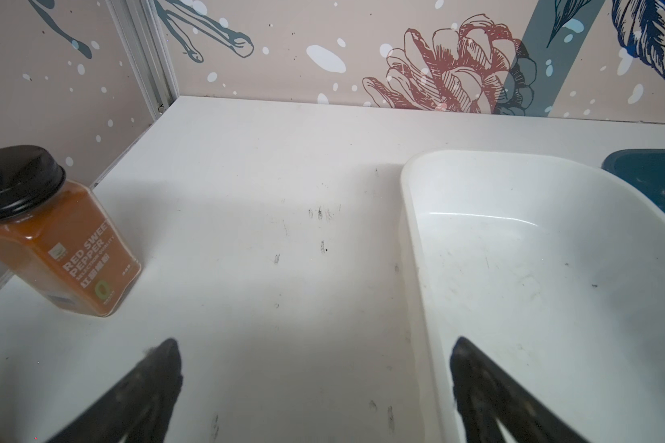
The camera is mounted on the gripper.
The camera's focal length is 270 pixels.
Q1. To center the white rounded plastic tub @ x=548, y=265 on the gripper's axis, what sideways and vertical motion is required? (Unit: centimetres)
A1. right: 19.0; down: 5.9

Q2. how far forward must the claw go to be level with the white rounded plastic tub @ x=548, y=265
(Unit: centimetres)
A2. 11.0

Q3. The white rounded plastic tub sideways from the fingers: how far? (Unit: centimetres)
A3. right: 19.0

